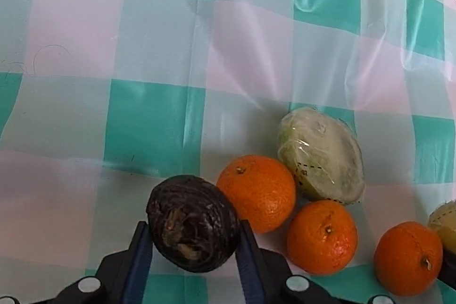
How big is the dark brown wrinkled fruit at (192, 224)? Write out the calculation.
Actual size ≈ 4.0 cm
Edge pixels: (162, 182), (221, 264)
Size in the image = √((221 − 162)² + (264 − 182)²) = 101 px
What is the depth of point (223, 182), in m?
0.142
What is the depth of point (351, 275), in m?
0.142
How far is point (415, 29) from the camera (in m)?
0.177
